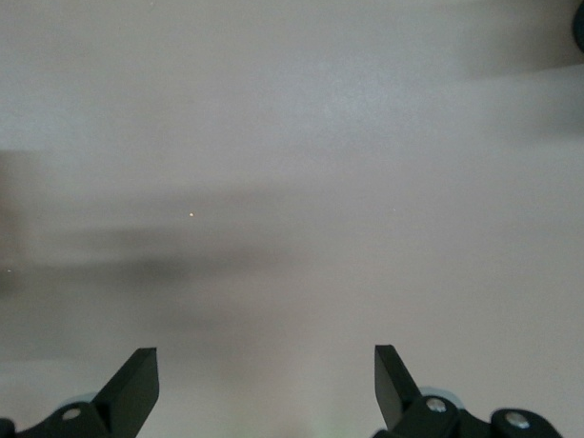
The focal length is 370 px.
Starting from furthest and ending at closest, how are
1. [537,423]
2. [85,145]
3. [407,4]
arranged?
[85,145]
[407,4]
[537,423]

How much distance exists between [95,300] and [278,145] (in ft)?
1.282

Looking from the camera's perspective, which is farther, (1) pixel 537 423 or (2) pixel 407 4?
(2) pixel 407 4

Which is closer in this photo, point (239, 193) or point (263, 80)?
point (263, 80)

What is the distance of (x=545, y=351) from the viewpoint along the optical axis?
61.6 centimetres

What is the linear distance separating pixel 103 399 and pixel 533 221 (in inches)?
24.79

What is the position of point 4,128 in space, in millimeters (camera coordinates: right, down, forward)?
(-427, -135, 541)

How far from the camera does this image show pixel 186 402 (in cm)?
63.9

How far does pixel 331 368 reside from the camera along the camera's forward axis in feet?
2.046

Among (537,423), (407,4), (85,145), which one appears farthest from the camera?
(85,145)

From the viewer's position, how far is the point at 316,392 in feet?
2.081

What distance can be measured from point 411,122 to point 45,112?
1.764ft

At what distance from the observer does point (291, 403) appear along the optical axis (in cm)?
63.9

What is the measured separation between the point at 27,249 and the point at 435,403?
0.663 meters

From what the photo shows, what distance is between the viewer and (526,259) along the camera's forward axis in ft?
1.907

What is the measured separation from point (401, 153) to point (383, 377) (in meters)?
0.447

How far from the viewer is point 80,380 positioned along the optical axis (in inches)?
24.82

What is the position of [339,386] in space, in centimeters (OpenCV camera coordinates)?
(8.2, 28.7, 63.1)

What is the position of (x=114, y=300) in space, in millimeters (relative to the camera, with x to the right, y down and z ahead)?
(-290, 133, 599)

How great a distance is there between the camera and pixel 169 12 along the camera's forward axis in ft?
1.665

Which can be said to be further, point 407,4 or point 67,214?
point 67,214

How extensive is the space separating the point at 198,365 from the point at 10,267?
0.342 m

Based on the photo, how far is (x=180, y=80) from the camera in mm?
527
